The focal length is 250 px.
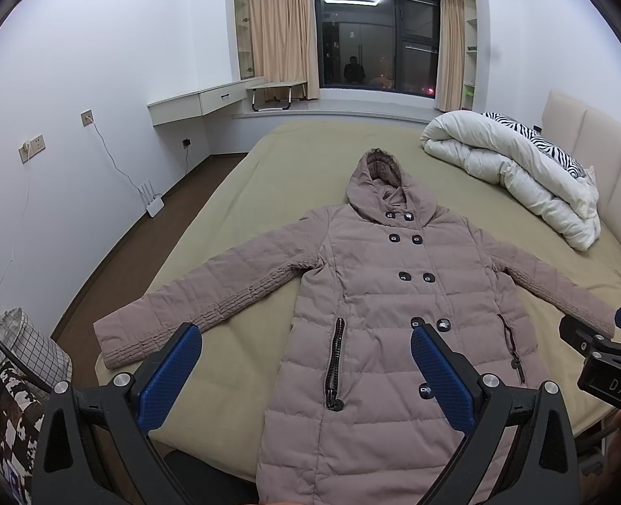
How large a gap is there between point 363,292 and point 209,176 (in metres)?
2.282

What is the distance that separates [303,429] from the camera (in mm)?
270

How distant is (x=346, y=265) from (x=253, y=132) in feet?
7.507

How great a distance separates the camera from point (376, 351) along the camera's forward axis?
0.353m

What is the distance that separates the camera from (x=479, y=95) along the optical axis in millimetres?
1816

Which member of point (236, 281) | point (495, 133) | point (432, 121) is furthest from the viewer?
point (432, 121)

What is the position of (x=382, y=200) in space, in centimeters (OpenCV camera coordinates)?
(19.0, -13.8, 64.6)

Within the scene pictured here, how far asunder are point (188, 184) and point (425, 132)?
6.808ft

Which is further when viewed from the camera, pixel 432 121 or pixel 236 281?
pixel 432 121

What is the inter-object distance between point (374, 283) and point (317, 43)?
10.343ft

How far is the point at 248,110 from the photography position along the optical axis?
7.209ft

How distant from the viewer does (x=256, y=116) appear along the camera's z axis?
7.162 feet

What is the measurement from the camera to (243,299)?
439 millimetres

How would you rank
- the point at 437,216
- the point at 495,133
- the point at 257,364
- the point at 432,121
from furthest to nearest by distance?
the point at 432,121 > the point at 495,133 > the point at 437,216 > the point at 257,364

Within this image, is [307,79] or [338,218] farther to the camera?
[307,79]

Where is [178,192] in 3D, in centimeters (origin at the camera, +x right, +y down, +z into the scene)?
(-122.1, -55.6, 207.6)

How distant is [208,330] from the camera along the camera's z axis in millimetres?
413

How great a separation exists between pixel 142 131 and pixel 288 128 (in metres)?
1.170

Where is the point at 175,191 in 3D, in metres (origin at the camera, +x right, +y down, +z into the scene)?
(-1.264, -0.575, 2.091)

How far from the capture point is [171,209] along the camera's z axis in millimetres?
1859

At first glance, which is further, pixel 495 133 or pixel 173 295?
pixel 495 133

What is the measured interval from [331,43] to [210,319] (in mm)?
3323

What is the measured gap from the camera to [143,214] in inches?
67.62
